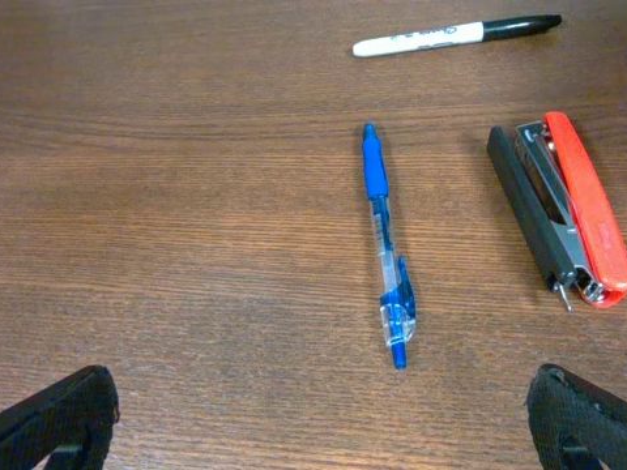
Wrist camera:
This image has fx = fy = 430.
Slicing the image top to bottom at a point between the stapler near (542,163) and the blue pen near (397,307), would the stapler near (542,163) be in the left or right half?
A. left B. right
=> B. right
If a cursor moved straight across the picture from right to left, would it pass the stapler near (542,163) before the blue pen near (397,307)?
A. yes B. no
=> A. yes
After a quarter turn clockwise of the image, which of the stapler near (542,163) or the blue pen near (397,307) lies closer to the right edge?
A. the stapler B. the blue pen
=> A. the stapler
